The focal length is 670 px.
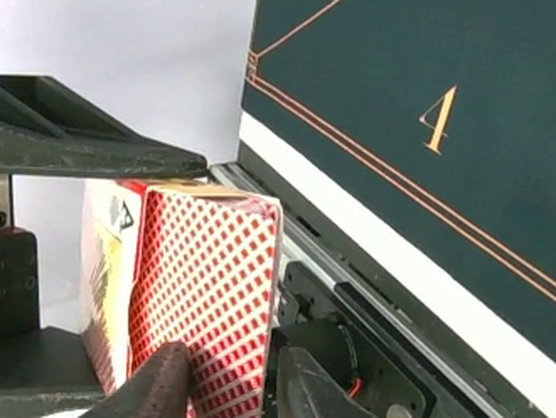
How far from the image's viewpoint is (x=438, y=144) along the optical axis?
449 mm

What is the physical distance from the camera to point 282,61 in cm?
61.4

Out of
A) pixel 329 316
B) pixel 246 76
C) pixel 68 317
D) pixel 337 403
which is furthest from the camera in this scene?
pixel 68 317

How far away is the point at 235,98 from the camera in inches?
28.41

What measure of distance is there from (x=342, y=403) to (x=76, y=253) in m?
0.660

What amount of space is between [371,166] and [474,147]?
104 mm

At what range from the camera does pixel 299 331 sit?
519mm

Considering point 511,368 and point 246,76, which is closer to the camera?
point 511,368

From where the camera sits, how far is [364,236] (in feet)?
1.725

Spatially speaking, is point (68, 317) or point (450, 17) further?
point (68, 317)

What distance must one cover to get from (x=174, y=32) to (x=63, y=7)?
108 mm

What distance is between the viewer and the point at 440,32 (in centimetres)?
44.0

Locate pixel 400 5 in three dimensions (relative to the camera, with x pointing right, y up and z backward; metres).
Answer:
(0.083, 0.138, -0.472)

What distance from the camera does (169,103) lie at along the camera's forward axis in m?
0.692

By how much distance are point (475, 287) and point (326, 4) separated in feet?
0.853

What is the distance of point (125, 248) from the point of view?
0.565 feet

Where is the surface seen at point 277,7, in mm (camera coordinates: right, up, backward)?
(-2, 179, -614)

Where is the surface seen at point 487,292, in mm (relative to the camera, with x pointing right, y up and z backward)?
(131, -53, -418)

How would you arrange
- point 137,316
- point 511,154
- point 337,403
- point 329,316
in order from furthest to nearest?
point 329,316, point 511,154, point 137,316, point 337,403

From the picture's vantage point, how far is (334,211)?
0.559m

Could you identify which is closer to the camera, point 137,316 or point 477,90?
point 137,316

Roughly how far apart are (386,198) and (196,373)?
0.366 metres

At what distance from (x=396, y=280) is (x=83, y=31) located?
36.7cm
